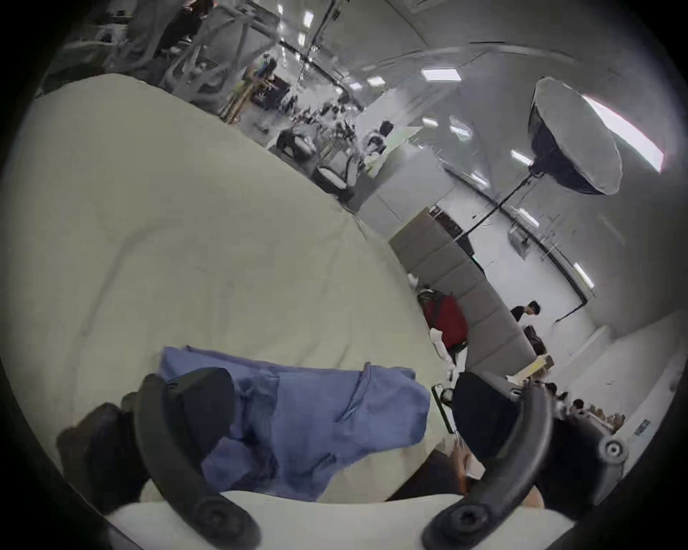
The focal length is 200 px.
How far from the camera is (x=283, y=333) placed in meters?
0.269

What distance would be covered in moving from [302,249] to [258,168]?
358mm

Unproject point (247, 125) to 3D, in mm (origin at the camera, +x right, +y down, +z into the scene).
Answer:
(-1698, -2636, 2679)

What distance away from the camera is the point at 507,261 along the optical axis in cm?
498.6

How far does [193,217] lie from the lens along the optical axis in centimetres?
25.6

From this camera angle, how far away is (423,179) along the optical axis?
300.8 centimetres

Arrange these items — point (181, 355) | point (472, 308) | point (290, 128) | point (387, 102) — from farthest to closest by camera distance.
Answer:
point (387, 102), point (290, 128), point (472, 308), point (181, 355)

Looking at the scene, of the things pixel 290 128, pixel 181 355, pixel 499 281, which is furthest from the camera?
pixel 499 281

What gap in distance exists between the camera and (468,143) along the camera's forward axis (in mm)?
5419

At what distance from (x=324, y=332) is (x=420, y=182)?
3429mm

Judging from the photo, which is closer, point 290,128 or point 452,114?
point 290,128

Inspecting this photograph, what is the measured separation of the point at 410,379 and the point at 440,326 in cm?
58.2

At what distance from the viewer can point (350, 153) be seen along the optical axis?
8.986 ft

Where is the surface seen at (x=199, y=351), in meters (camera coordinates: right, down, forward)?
(-0.147, 0.077, 0.163)

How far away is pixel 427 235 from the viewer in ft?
3.911

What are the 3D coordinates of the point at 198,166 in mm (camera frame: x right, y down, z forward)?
(-323, -241, 333)

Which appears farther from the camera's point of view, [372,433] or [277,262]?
[277,262]

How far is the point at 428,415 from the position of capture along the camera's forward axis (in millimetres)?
394

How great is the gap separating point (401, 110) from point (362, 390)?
254.25 inches

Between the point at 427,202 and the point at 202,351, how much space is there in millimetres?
3786

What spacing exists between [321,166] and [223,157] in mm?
2749

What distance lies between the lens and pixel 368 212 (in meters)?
3.364
